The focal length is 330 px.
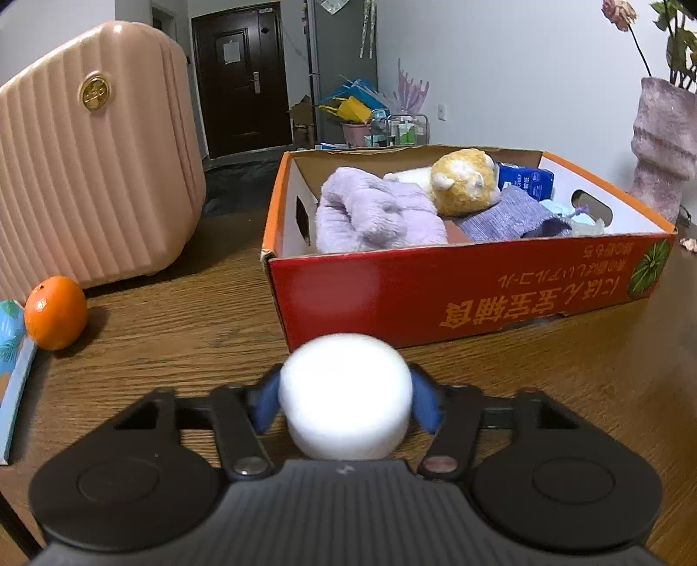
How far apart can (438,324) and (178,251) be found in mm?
222

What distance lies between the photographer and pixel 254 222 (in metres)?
0.348

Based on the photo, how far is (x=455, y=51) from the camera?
3.858 ft

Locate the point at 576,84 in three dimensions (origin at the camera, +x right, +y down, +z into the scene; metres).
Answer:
(0.667, -0.598, 0.623)

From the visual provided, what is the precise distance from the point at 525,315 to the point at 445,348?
59 millimetres

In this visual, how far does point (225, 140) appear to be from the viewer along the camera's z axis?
394.9cm

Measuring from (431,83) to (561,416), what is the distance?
1.909 m

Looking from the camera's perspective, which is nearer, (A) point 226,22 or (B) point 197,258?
(B) point 197,258

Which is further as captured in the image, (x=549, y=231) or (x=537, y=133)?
(x=537, y=133)

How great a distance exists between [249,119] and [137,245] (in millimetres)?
4422

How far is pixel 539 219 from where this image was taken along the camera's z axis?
0.636 feet

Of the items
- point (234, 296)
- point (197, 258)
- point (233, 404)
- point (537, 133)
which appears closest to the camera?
point (233, 404)

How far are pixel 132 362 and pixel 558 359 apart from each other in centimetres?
28.1

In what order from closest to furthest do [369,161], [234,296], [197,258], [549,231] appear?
[549,231], [234,296], [197,258], [369,161]

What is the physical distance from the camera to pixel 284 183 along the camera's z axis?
233mm

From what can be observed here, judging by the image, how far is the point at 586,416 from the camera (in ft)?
0.445

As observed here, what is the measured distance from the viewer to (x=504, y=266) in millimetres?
158

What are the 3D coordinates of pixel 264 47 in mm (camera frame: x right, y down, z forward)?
(-1068, -3166, 3268)

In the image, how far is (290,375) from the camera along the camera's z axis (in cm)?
12.7

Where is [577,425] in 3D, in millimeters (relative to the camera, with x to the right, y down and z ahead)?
(62, 36, 66)

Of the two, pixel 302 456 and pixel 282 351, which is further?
pixel 282 351

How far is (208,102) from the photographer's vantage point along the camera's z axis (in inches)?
139.60

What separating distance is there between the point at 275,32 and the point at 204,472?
4.683m
